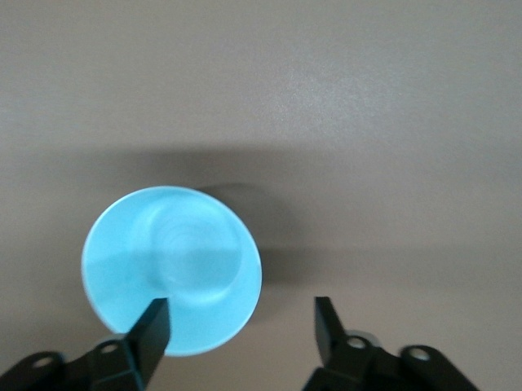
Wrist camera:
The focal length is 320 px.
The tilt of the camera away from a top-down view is 11 deg.
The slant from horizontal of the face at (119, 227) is 72 deg.
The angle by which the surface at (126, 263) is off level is 61 deg.
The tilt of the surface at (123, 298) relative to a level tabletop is 69 deg.
